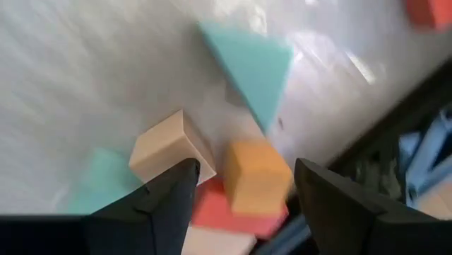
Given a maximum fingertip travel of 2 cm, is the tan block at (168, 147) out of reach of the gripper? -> Yes
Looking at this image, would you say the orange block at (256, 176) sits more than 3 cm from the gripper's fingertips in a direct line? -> No
